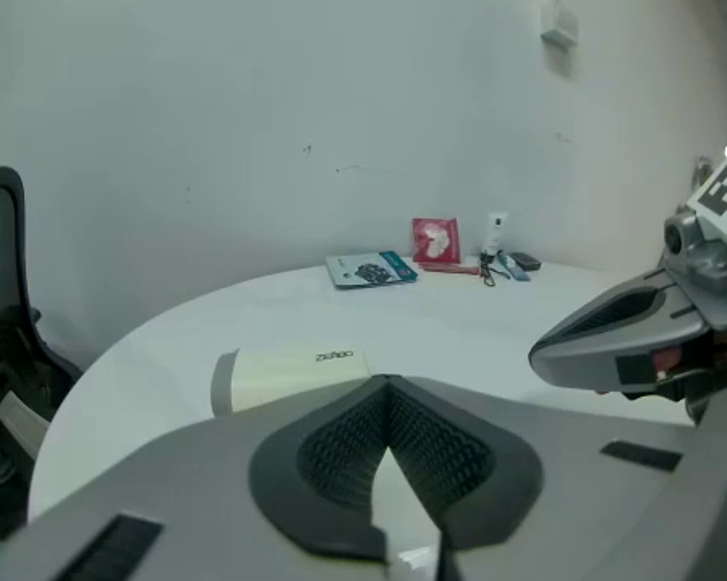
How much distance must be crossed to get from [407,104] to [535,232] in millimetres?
438

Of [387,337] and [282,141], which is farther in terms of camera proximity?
[282,141]

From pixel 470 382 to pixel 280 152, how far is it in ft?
1.522

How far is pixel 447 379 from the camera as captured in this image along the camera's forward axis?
0.840 feet

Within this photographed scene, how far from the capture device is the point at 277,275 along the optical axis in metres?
0.428

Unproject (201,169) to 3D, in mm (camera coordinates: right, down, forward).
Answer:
(-312, -220, 386)

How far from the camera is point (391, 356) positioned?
28.3 centimetres

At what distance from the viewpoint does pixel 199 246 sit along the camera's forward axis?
458 millimetres

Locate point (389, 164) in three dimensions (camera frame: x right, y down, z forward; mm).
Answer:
(47, -240, 423)

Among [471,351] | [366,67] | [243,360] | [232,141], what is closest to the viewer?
[243,360]

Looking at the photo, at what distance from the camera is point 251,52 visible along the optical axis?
292mm

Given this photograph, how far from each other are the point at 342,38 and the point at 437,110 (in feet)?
0.730

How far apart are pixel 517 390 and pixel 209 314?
0.404m

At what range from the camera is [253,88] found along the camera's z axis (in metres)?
0.327

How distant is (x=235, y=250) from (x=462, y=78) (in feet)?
1.867

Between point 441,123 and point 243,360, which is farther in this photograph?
point 441,123

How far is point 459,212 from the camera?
486mm

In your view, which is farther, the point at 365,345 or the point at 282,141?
the point at 282,141

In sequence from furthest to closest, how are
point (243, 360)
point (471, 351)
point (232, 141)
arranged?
point (232, 141) → point (471, 351) → point (243, 360)

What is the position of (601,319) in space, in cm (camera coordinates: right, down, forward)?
(16.1, 2.5, 12.5)

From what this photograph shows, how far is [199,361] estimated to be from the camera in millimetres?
253

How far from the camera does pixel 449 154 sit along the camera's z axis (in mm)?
422

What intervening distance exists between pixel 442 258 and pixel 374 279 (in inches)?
6.65
